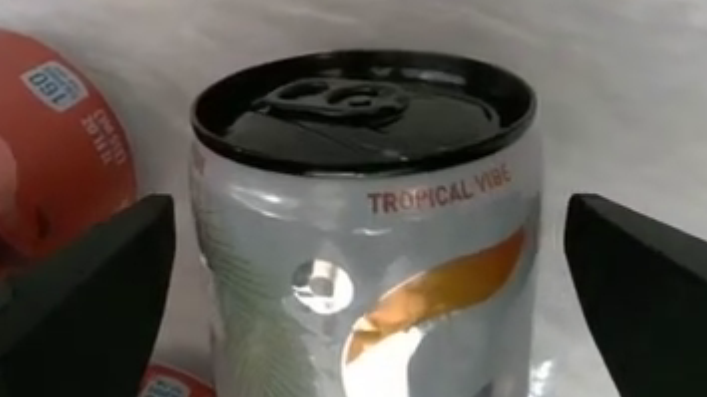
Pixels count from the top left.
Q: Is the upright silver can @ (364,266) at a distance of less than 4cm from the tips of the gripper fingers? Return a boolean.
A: True
